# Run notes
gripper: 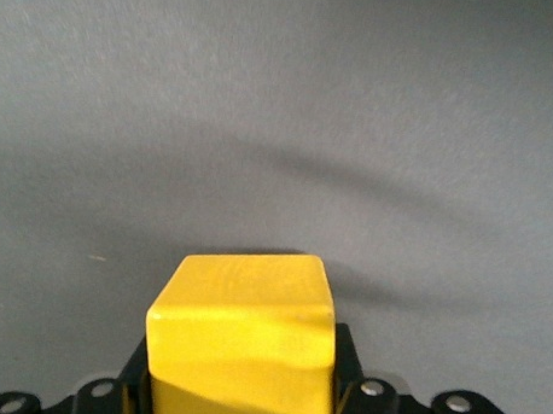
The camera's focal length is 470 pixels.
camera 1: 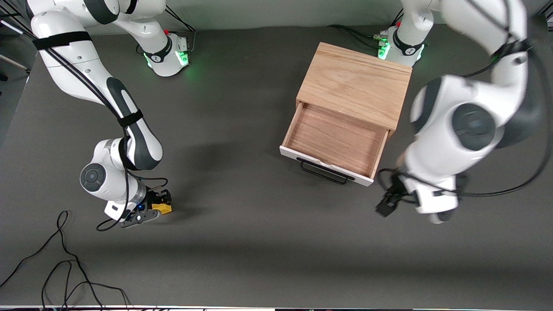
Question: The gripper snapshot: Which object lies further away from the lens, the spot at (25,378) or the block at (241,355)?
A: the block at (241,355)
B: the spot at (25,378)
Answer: B

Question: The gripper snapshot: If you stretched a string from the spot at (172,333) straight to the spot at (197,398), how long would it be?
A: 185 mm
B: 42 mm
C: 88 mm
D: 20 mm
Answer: D

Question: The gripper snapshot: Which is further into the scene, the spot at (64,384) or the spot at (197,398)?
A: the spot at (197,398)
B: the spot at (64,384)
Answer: B

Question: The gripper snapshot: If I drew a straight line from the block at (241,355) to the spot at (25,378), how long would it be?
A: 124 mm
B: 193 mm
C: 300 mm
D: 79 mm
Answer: A

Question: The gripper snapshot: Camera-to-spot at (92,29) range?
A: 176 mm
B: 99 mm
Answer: A

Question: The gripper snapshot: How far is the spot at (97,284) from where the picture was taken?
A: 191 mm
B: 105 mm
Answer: A

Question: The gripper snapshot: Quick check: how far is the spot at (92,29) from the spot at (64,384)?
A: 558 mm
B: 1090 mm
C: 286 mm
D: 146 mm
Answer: D

